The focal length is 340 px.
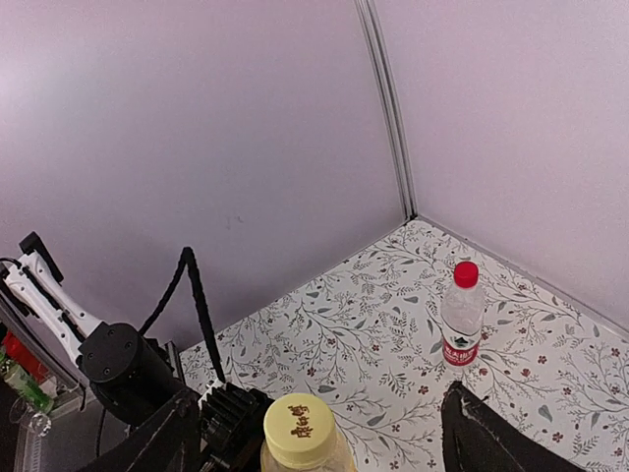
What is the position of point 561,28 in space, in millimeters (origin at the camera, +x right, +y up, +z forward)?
(353, 296, 327)

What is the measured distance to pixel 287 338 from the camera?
0.670 m

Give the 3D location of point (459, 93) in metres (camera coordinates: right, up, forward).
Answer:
(0.284, 0.277, 0.581)

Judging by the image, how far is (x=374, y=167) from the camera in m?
0.842

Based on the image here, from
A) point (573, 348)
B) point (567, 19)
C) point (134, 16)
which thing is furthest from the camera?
point (134, 16)

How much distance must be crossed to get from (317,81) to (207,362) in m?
0.659

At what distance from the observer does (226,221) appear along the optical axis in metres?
0.713

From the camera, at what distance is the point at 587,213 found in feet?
1.431

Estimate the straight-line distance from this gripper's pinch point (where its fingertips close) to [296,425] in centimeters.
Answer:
3.5

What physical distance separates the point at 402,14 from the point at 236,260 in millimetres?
662

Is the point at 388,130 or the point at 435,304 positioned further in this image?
the point at 388,130

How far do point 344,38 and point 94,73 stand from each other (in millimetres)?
528

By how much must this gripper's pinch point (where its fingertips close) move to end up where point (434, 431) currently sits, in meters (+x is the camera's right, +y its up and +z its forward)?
(0.178, -0.243, 0.330)

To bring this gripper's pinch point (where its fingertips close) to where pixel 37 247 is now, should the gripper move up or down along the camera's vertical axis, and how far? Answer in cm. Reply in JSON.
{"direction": "up", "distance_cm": 3.5}

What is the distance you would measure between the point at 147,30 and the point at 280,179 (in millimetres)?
424

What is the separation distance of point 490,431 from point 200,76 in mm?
671

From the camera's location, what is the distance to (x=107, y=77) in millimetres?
488

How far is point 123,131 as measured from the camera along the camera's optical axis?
542mm

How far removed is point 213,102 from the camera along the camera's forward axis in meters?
0.603

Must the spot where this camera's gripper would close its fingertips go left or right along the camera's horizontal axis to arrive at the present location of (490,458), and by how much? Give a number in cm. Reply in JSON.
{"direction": "right", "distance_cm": 3.9}

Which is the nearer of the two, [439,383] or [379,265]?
[439,383]

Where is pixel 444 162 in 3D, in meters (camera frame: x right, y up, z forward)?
(0.297, 0.165, 0.724)

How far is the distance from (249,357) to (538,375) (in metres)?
0.548

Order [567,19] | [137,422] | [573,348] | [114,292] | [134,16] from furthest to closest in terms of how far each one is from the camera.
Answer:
[114,292] → [134,16] → [573,348] → [567,19] → [137,422]

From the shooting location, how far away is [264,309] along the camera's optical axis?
76.4cm

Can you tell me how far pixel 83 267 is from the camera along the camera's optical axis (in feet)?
1.942

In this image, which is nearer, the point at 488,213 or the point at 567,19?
the point at 567,19
